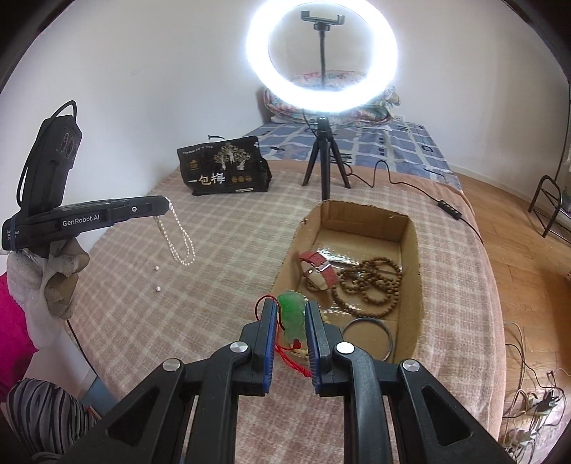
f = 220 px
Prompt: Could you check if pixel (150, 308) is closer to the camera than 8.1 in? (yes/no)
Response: No

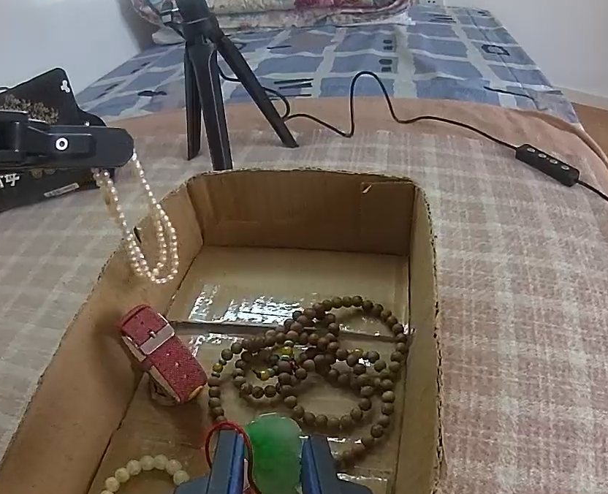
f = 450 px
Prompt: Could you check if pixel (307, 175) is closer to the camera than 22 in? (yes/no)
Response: Yes

